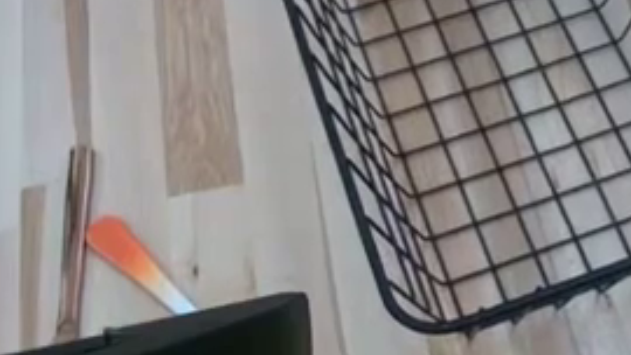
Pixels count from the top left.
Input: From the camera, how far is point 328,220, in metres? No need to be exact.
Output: ~0.45 metres
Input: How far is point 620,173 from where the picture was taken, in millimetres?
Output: ~426 millimetres
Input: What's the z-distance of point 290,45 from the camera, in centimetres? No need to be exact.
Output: ~51 centimetres
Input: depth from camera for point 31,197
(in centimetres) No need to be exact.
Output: ~49 centimetres
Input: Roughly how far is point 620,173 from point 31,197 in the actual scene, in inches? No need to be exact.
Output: ~14 inches
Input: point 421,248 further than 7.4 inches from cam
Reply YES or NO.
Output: YES
